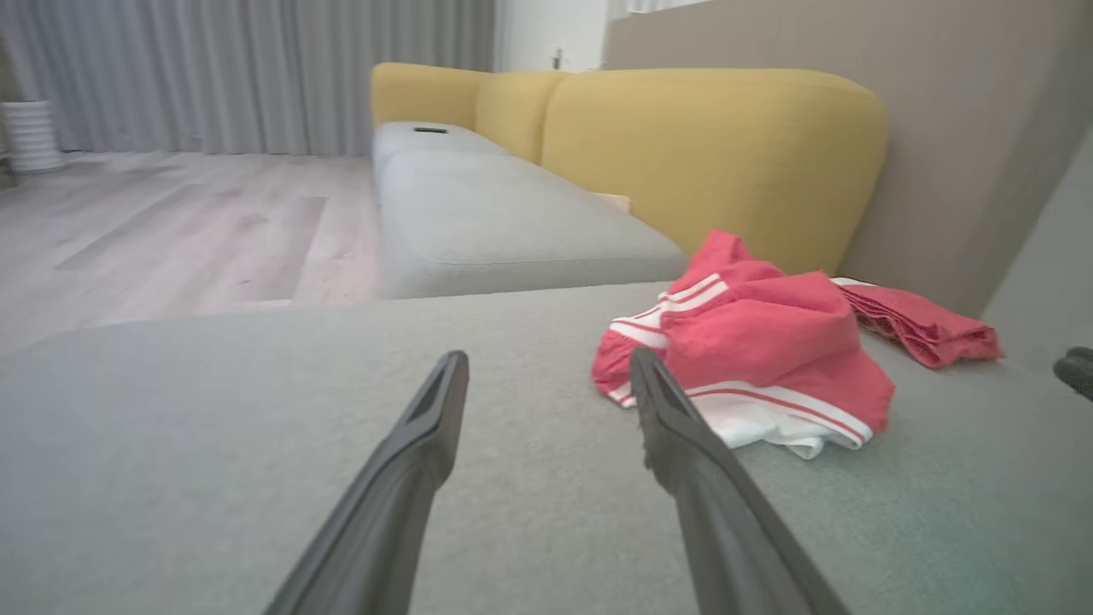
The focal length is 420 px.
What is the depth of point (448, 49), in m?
3.27
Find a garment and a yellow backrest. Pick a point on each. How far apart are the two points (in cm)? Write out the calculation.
Garment: pixel (749, 327), depth ≈ 27.3 cm
Yellow backrest: pixel (738, 152), depth ≈ 75.5 cm
Difference across the image ≈ 38.6 cm
Depth difference = 75.5 − 27.3 = 48.2 cm
Distance = √(difference across the image² + depth difference²) = √(38.6² + 48.2²) = 61.8 cm
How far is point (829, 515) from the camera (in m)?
0.24
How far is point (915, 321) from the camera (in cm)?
41.9
